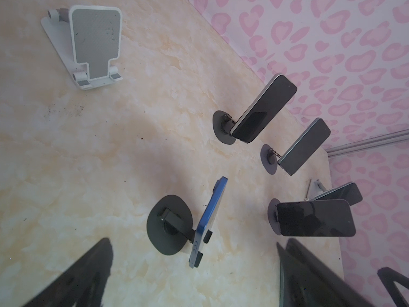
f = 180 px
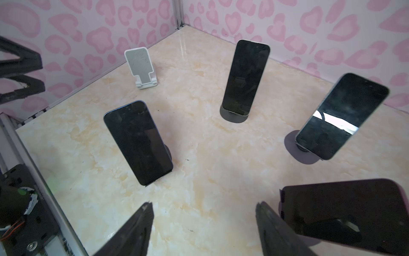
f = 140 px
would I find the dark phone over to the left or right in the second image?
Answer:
left
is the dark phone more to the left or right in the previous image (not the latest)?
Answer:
right
